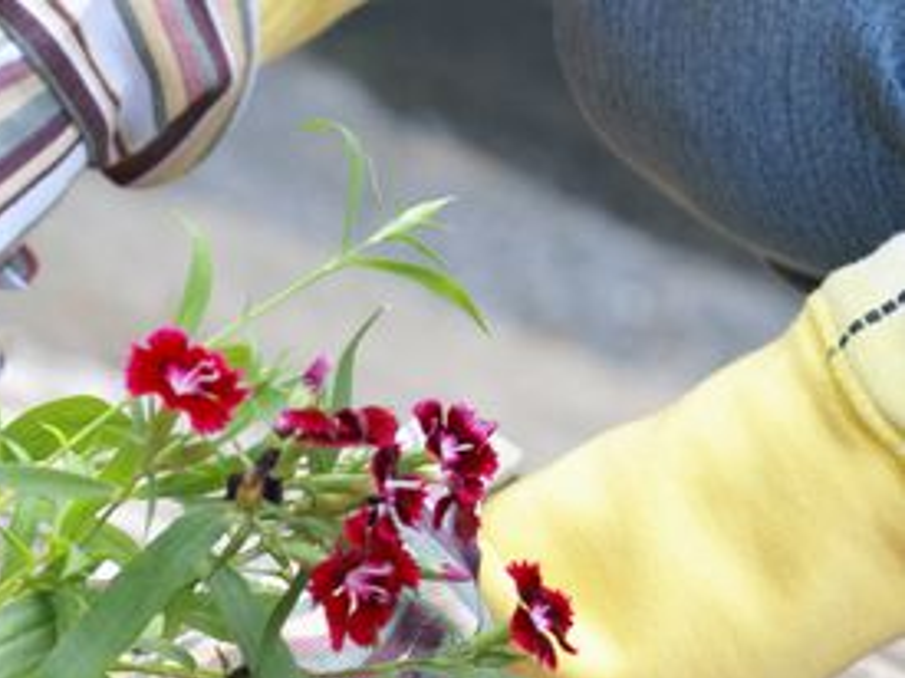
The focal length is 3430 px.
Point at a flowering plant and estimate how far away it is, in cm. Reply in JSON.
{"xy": [179, 541], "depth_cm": 80.7}
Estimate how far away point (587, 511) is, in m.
0.945
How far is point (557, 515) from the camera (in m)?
0.951
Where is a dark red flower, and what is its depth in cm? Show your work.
Location: (459, 462)
Edges: (452, 406), (472, 538)
Apparent size = sqrt((472 - 452)**2 + (538 - 406)**2) = 134 px
Physical size ~ 3.1 cm
Depth = focal length * physical size / apparent size = 3430 * 3.1 / 134 = 79.4 cm
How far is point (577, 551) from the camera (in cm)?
94.7
